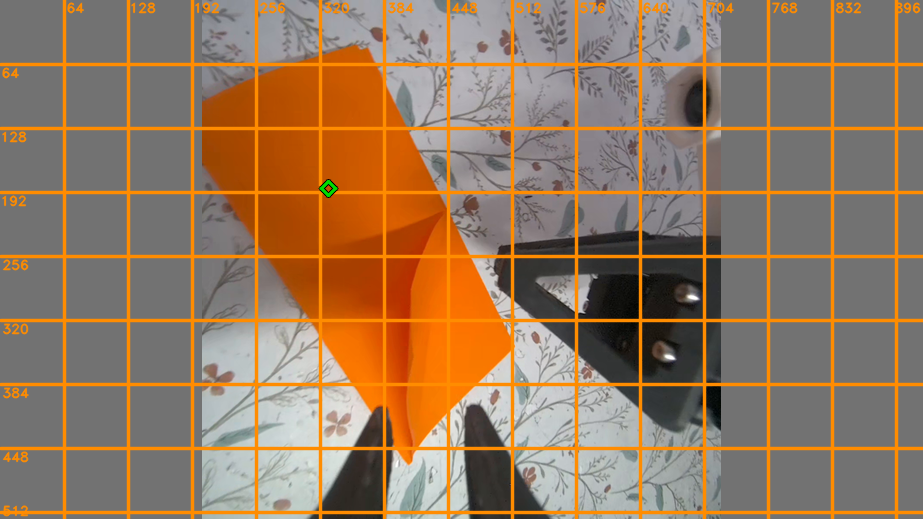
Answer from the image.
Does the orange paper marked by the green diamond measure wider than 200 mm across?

No

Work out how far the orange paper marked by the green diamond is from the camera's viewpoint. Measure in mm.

152 mm

